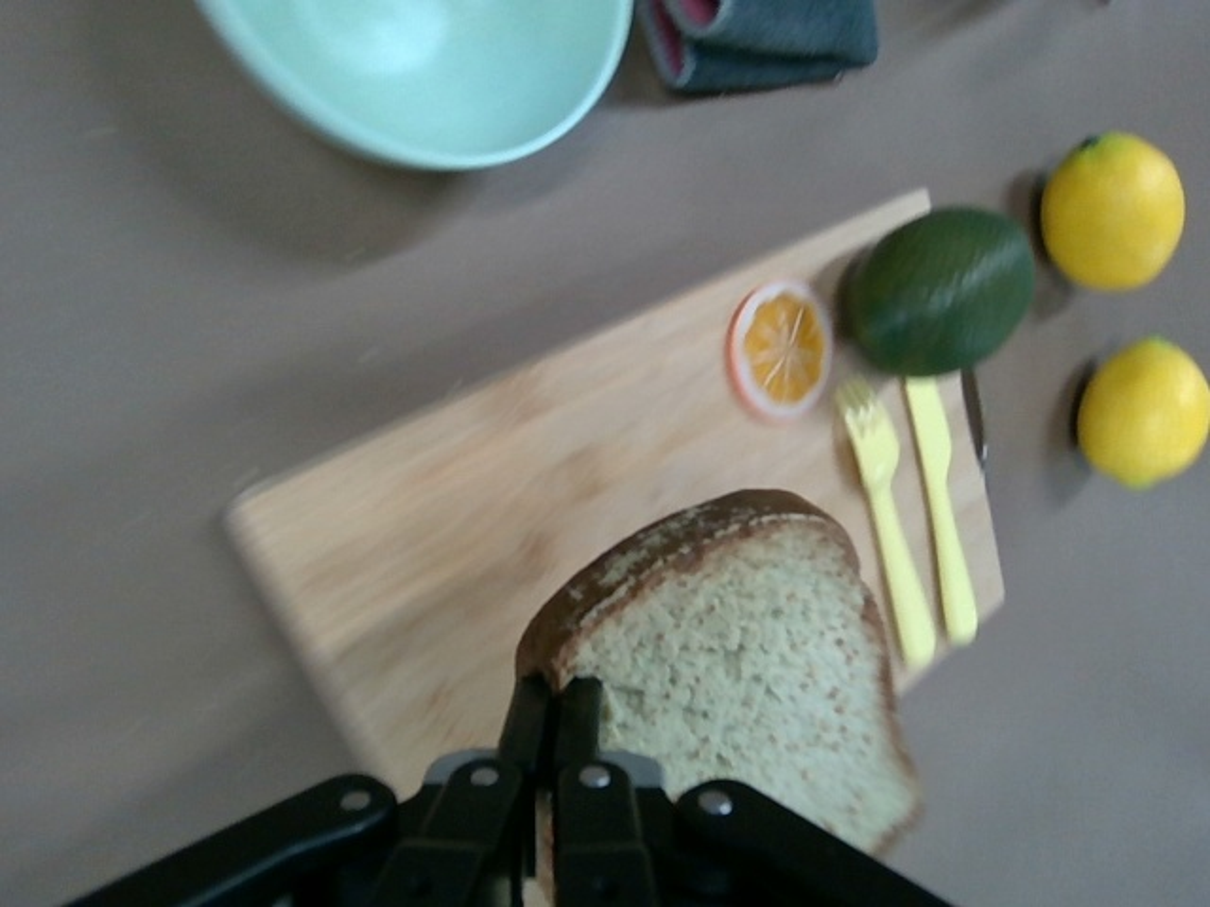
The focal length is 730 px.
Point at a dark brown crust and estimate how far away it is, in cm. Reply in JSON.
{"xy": [677, 539], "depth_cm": 17.6}
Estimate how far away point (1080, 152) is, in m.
0.382
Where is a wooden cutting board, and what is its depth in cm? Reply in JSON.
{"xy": [405, 556], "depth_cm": 24.4}
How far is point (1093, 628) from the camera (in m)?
0.502
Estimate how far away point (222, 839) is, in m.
0.101
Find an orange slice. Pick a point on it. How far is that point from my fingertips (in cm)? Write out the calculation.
Where the fingertips would meet: at (561, 723), depth ≈ 16.4 cm
Orange slice: at (779, 339), depth ≈ 30.6 cm
Ahead = object depth - fingertip depth = 30.6 - 16.4 = 14.2 cm
Right of the fingertips ≈ 8.2 cm
Down from the fingertips ≈ -10.9 cm
Straight-line distance = √(ahead² + right² + down²) = √(14.2² + 8.2² + (-10.9)²) = 19.7 cm
